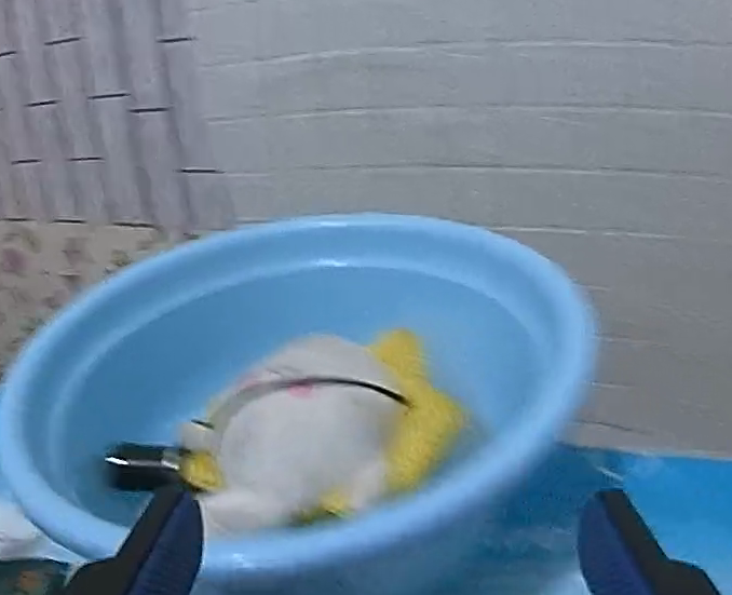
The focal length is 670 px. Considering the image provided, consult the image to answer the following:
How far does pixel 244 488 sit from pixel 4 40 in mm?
996

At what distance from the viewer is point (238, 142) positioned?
86.8cm

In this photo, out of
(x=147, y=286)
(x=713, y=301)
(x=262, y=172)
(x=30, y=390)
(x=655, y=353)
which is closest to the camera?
(x=30, y=390)

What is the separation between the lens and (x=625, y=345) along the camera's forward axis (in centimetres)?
82.1

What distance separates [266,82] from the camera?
2.652ft

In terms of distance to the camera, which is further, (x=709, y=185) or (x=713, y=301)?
(x=713, y=301)

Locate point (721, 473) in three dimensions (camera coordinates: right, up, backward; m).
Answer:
(0.179, -0.088, -0.291)

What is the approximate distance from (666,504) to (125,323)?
0.29 m

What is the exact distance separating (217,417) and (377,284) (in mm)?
145

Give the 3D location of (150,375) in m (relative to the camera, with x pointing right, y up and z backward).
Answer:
(-0.117, -0.041, -0.344)

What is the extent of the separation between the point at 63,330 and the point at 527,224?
0.60 m

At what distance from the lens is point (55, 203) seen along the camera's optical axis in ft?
3.42

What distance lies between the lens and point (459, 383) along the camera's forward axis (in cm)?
32.1

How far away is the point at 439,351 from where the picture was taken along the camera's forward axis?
33.8cm

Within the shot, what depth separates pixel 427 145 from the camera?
782 millimetres

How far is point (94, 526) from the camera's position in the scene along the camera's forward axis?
0.18 metres

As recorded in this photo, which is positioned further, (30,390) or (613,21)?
(613,21)

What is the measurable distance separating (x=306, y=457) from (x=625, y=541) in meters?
0.15

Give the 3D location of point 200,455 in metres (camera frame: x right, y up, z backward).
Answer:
(-0.072, -0.068, -0.275)

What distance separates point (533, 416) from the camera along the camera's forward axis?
0.668 ft

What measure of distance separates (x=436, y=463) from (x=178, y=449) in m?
0.13

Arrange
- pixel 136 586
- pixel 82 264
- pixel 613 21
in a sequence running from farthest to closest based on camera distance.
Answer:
pixel 82 264 > pixel 613 21 > pixel 136 586
